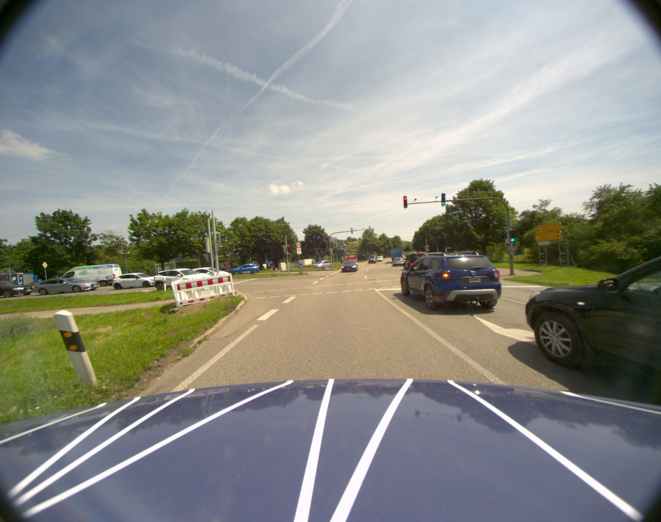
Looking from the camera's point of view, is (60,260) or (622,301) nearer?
(622,301)

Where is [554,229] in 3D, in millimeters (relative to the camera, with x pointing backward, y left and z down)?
(-17830, -17131, -2633)

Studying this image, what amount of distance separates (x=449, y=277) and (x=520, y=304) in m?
3.52

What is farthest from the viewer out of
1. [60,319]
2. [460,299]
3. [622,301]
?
[60,319]

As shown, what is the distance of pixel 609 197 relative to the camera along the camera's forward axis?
19.4m

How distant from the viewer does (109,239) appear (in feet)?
254

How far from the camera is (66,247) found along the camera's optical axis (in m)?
34.5

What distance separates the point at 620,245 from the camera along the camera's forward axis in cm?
1552

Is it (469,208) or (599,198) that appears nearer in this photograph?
(599,198)

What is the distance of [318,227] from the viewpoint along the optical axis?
6625 centimetres

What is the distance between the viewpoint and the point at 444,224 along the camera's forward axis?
141 feet

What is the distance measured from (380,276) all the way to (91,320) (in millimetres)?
18189

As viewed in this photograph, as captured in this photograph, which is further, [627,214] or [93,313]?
[627,214]

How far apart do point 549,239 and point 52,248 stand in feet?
189

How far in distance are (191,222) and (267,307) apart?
40715mm

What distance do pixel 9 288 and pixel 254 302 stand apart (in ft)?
97.3

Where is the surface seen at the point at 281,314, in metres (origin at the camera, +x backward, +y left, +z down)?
(-7.53, 1.65, 1.64)

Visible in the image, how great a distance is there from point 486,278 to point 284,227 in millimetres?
49245

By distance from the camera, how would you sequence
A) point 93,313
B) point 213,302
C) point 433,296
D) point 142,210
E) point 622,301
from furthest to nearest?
point 142,210
point 93,313
point 213,302
point 433,296
point 622,301

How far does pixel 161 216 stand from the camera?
41.3m

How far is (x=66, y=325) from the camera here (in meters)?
9.56

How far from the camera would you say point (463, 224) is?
3855 cm

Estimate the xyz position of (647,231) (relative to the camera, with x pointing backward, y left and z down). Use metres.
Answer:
(-15.30, -20.79, -2.12)
